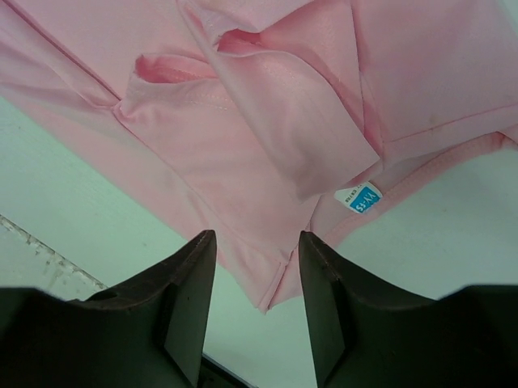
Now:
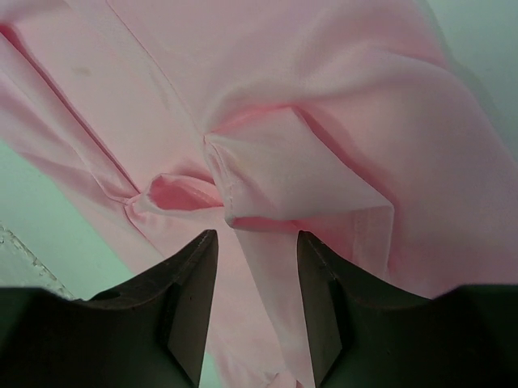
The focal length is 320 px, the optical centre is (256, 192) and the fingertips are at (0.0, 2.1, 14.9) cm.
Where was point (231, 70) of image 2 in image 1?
out of view
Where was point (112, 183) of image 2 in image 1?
[95, 95]
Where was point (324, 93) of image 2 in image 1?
out of view
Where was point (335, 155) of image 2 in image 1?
out of view
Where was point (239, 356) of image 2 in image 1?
[252, 240]
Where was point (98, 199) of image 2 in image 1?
[85, 109]
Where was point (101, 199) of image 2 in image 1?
[87, 108]
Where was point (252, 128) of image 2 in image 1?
out of view
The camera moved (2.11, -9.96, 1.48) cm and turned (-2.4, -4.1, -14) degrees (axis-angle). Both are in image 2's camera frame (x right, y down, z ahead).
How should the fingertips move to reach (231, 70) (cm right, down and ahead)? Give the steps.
Match in image 1: out of view, so can't triangulate
Estimated depth ~ 15.1 cm
Right of the camera = (x - centre x) * depth / focal length = (231 - 256) * 15.1 / 320 = -1.2 cm
Down from the camera = (y - centre y) * depth / focal length = (70 - 192) * 15.1 / 320 = -5.8 cm
From the fingertips = (right, down, depth) - fingertips = (-1.2, -5.8, 15.1) - (0.0, 2.1, 14.9) = (-1.2, -7.9, 0.2) cm
Between the fingers? no
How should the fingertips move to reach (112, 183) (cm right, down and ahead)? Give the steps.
Match in image 1: (95, 95)
Lens distortion: small
Without the rotation = (95, 95) rotated by (2.4, 4.1, 14) degrees = (149, 50)
Disparity in y = 50 - 183 = -133 px
Pixels from centre = 50 - 192 = -142 px
Depth = (focal length * move down - pixels from centre * move ahead) / disparity = (320 * (-9.96) - (-142) * 1.48) / (-133) = (-3187.2 - (-210.16)) / (-133) = -2977.04 / (-133) = 22.4 cm
Right of the camera = (x - centre x) * depth / focal length = (112 - 256) * 22.4 / 320 = -10.1 cm
Down from the camera = (y - centre y) * depth / focal length = (183 - 192) * 22.4 / 320 = -0.6 cm
From the fingertips = (right, down, depth) - fingertips = (-10.1, -0.6, 22.4) - (0.0, 2.1, 14.9) = (-10.1, -2.7, 7.5) cm
Between the fingers? no
